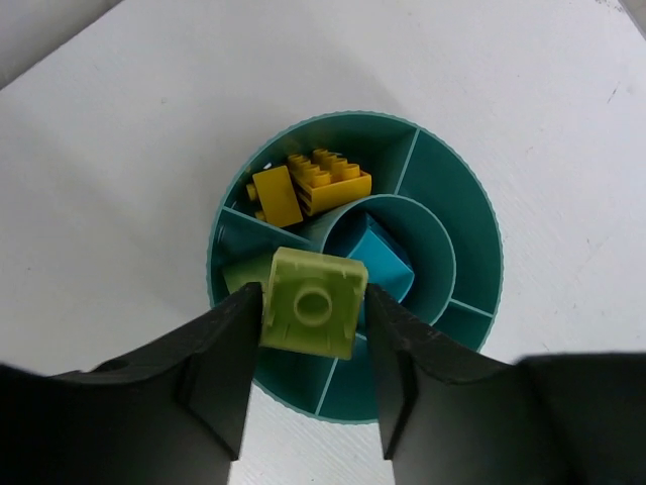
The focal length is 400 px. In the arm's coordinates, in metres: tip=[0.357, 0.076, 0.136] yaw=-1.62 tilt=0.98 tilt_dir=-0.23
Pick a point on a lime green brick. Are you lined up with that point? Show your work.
Lime green brick: pixel (313, 301)
Going straight down, the gripper lands at: (310, 291)
Gap right in the image ≈ -0.002 m
Gap up in the image ≈ -0.003 m
Image right, in the arm's axes = (cos(yaw), sin(yaw)) = (cos(-1.62), sin(-1.62)) = (-0.049, -0.999)
Image up, in the arm's axes = (-sin(yaw), cos(yaw)) = (0.999, -0.049)
Move = gap right × image right + gap up × image up = -0.002 × (-0.049, -0.999) + (-0.003) × (0.999, -0.049) = (-0.003, 0.002) m
Target = tip + move = (0.357, 0.076) + (-0.003, 0.002) = (0.354, 0.078) m
Distance to move = √((-0.003)² + 0.002²) = 0.004 m
Lined up (within 0.02 m)? 0.004 < 0.02, so yes
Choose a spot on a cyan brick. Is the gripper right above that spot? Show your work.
Cyan brick: pixel (379, 257)
Going straight down, the gripper lands at: (310, 291)
Gap right in the image ≈ 0.035 m
Gap up in the image ≈ 0.014 m
Image right, in the arm's axes = (cos(yaw), sin(yaw)) = (cos(-1.62), sin(-1.62)) = (-0.049, -0.999)
Image up, in the arm's axes = (-sin(yaw), cos(yaw)) = (0.999, -0.049)
Move = gap right × image right + gap up × image up = 0.035 × (-0.049, -0.999) + 0.014 × (0.999, -0.049) = (0.012, -0.036) m
Target = tip + move = (0.357, 0.076) + (0.012, -0.036) = (0.369, 0.040) m
Distance to move = √(0.012² + (-0.036)²) = 0.038 m
Lined up (within 0.02 m)? 0.038 ≥ 0.02, so no
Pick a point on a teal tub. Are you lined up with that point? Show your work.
Teal tub: pixel (458, 193)
Going straight down, the gripper lands at: (310, 291)
Gap right in the image ≈ 0.092 m
Gap up in the image ≈ 0.050 m
Image right, in the arm's axes = (cos(yaw), sin(yaw)) = (cos(-1.62), sin(-1.62)) = (-0.049, -0.999)
Image up, in the arm's axes = (-sin(yaw), cos(yaw)) = (0.999, -0.049)
Move = gap right × image right + gap up × image up = 0.092 × (-0.049, -0.999) + 0.050 × (0.999, -0.049) = (0.045, -0.094) m
Target = tip + move = (0.357, 0.076) + (0.045, -0.094) = (0.402, -0.018) m
Distance to move = √(0.045² + (-0.094)²) = 0.104 m
Lined up (within 0.02 m)? 0.104 ≥ 0.02, so no
